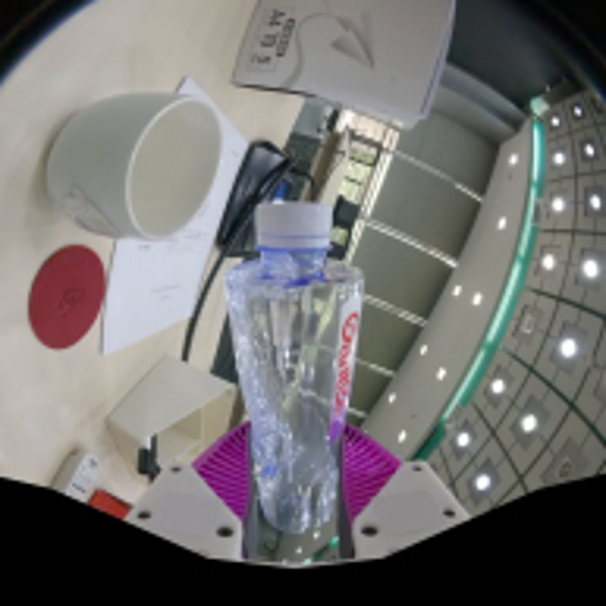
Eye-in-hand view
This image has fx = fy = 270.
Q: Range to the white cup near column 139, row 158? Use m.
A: 0.103 metres
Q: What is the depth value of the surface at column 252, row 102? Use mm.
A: 311 millimetres
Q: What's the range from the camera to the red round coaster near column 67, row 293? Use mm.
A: 159 millimetres
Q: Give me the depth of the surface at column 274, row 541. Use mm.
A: 5147 millimetres
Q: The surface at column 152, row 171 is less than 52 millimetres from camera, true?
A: no
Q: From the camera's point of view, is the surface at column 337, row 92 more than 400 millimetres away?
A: no
